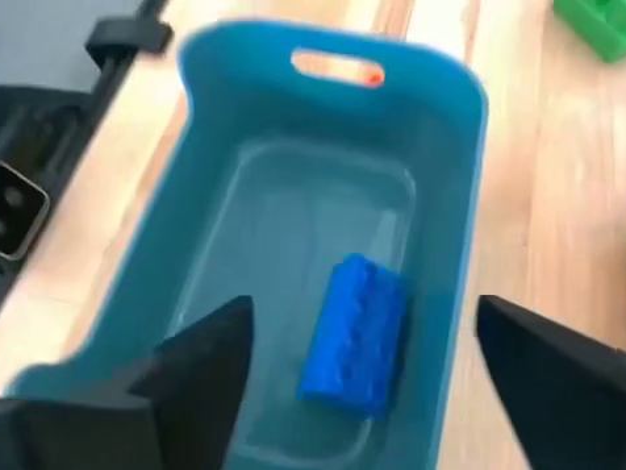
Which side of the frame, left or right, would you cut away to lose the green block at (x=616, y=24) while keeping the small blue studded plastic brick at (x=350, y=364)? Right
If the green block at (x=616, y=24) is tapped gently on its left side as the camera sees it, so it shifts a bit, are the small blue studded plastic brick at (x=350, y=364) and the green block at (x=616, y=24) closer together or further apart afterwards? Further apart
